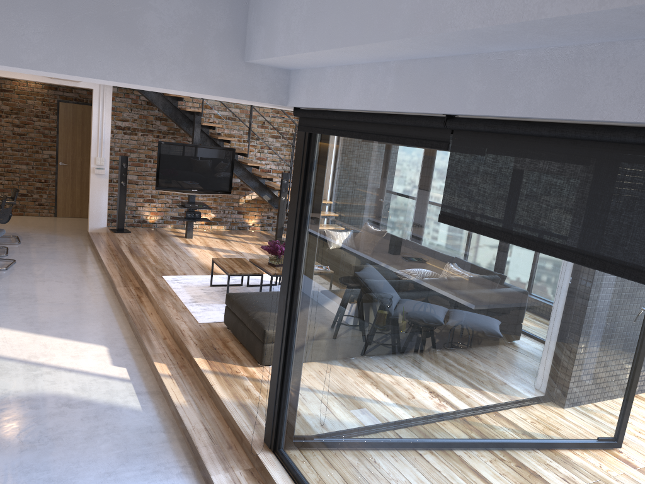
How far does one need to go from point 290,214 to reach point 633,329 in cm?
205

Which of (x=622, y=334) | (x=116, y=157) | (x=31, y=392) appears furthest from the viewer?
(x=116, y=157)

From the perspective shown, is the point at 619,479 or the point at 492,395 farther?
the point at 492,395

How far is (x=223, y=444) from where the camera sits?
3614 mm

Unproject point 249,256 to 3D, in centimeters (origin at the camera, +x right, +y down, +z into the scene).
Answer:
(-108, 9, 833)

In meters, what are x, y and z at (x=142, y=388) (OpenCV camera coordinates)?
(-1.42, 1.09, 4.42)

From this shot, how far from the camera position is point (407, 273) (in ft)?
7.56

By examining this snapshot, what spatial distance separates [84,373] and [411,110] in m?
3.72

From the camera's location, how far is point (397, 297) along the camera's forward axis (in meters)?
2.36

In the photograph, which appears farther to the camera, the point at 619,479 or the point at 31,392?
the point at 31,392

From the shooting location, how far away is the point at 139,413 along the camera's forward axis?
4049 millimetres

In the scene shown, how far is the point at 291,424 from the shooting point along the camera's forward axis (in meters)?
3.27

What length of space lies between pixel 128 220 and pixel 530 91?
28.4ft

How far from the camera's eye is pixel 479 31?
1406 millimetres

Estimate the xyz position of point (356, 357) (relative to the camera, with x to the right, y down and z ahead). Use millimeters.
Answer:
(160, 504, 2647)

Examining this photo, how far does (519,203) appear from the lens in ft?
5.46

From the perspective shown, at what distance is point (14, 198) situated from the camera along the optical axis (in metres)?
8.03

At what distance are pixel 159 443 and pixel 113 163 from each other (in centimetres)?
635

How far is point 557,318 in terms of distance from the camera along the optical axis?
5.45ft

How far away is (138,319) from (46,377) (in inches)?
49.5

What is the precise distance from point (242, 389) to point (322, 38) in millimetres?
2855

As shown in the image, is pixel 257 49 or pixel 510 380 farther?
pixel 257 49

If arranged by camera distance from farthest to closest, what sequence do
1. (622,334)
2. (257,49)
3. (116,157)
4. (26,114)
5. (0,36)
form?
(26,114)
(116,157)
(257,49)
(0,36)
(622,334)
